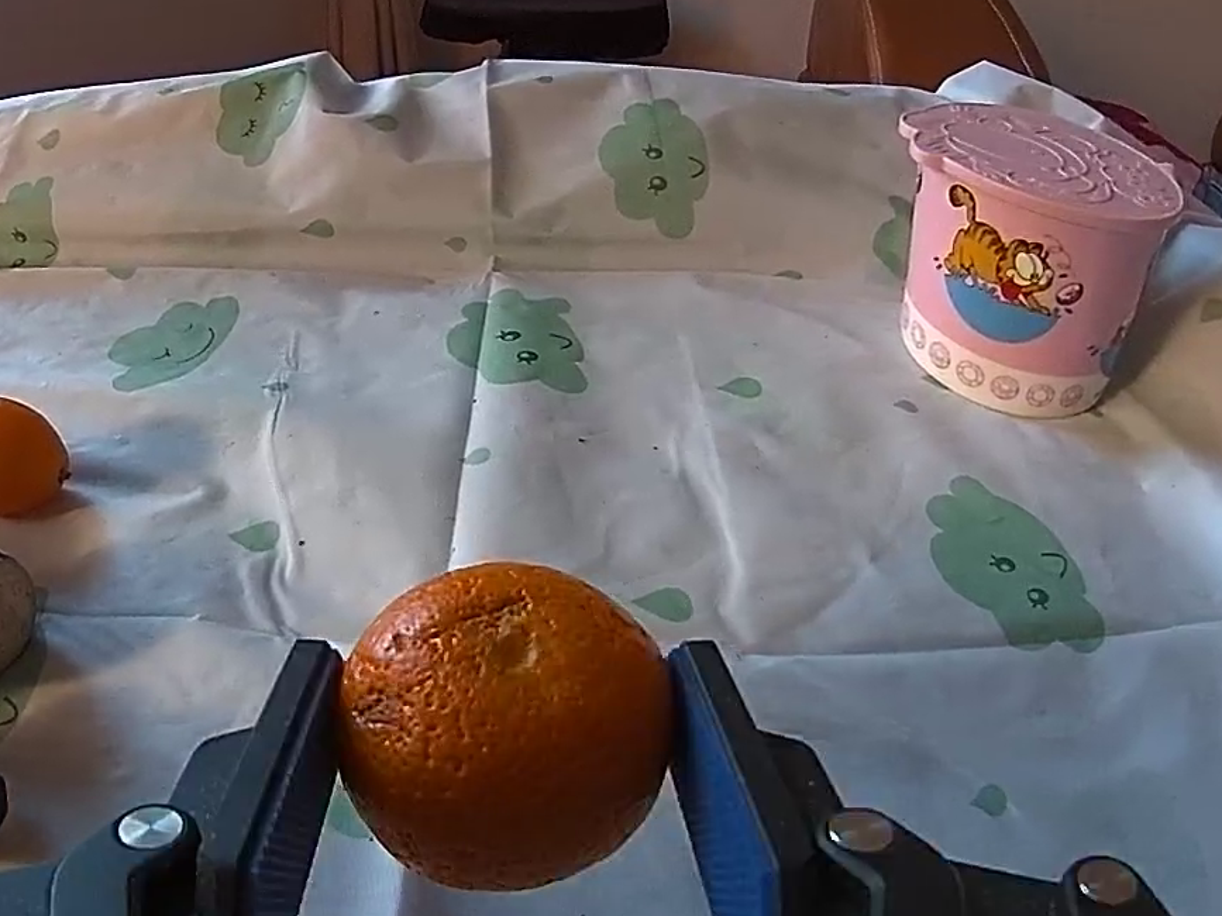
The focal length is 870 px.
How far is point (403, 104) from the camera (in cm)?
35.4
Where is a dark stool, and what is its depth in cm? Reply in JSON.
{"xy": [594, 21], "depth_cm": 177.8}
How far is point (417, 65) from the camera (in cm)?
227.5
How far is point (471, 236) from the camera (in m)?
0.332
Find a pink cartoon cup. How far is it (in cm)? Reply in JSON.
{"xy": [1039, 226], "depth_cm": 21.5}
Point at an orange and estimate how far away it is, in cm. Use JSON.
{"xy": [506, 709], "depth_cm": 9.7}
